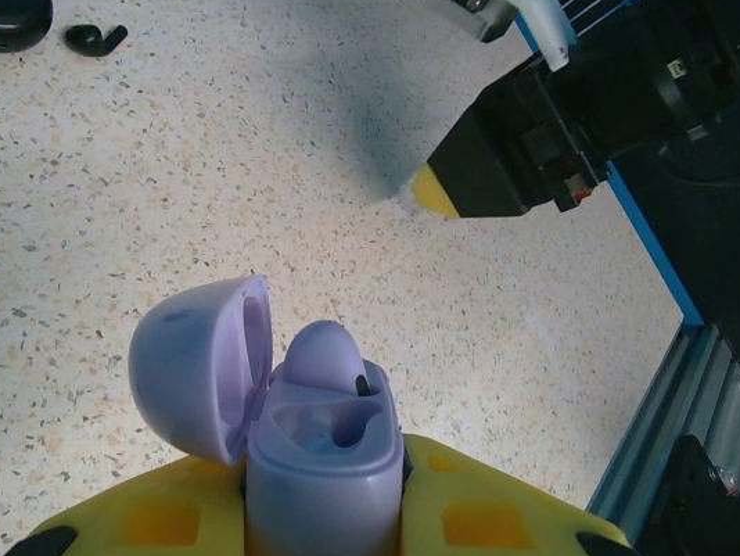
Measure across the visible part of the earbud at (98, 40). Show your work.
Real size: about 2.7 cm
Edges: (65, 40), (122, 40)
Size in the image = 122 - 65 = 57 px
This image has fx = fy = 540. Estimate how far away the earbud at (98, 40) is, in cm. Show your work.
Depth = focal length * real size / size in the image = 540 * 2.7 / 57 = 25.6 cm
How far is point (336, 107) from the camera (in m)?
0.350
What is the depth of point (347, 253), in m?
0.308
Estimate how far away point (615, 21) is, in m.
0.232
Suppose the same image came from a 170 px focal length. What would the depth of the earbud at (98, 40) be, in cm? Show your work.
Depth = focal length * real size / size in the image = 170 * 2.7 / 57 = 8.1 cm
